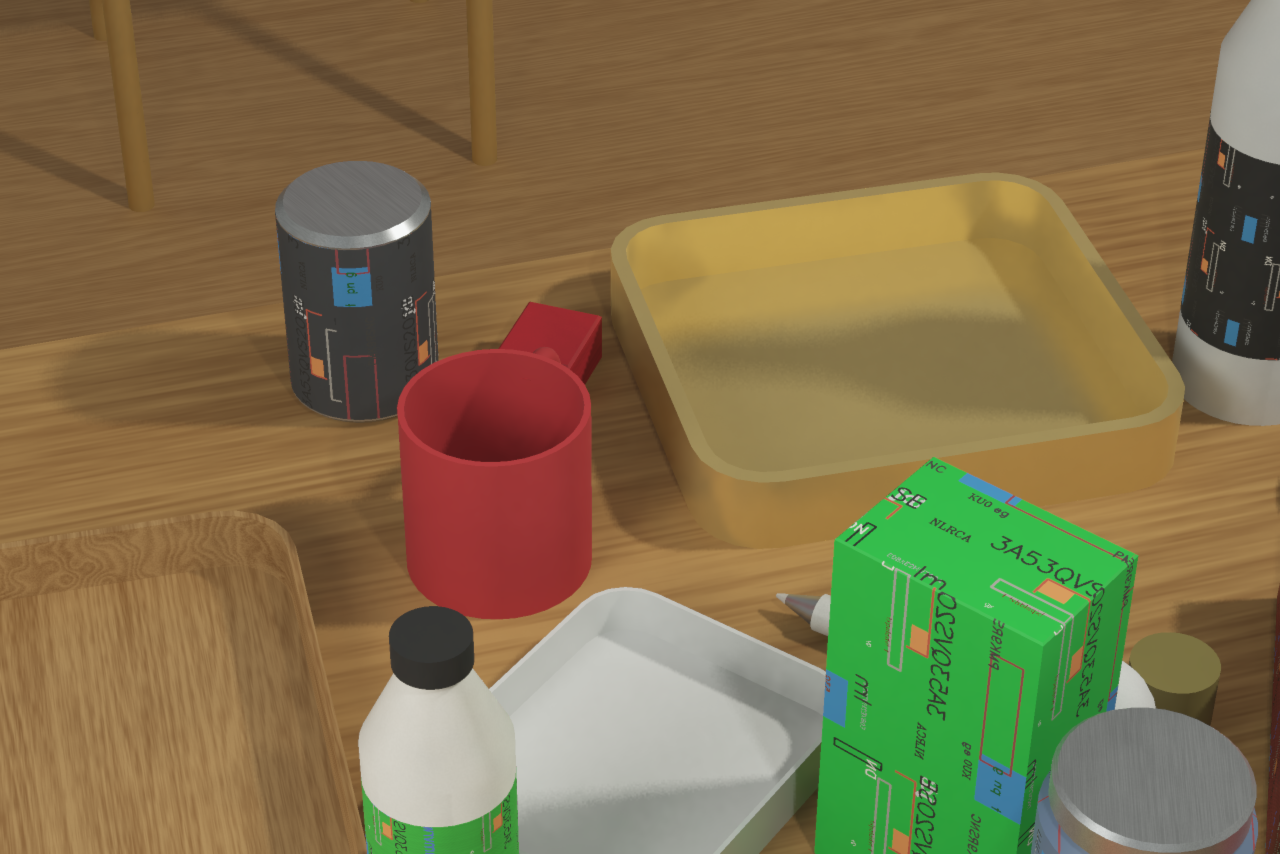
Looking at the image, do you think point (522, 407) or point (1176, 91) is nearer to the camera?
point (522, 407)

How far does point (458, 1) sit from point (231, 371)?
2.007 metres

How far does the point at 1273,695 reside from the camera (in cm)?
118.4

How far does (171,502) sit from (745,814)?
336mm

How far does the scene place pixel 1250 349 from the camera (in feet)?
4.318

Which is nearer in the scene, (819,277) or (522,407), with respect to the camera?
(522,407)

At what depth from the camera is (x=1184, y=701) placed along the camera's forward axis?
1151 millimetres

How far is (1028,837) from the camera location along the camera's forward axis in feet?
3.393

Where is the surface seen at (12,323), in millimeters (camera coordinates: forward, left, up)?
(2785, 640, 106)

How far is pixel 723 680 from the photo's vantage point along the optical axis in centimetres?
119.2

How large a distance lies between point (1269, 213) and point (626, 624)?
14.04 inches

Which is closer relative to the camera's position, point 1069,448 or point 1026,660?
point 1026,660

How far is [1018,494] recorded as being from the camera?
1.284 m

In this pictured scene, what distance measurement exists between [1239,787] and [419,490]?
412 mm

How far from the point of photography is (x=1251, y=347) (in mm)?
1315

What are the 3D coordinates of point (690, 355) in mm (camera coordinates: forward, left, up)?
(1381, -26, 36)

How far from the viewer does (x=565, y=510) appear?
47.50 inches

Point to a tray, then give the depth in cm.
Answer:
(887, 353), 138.4 cm

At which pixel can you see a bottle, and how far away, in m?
(437,747), 0.974 m
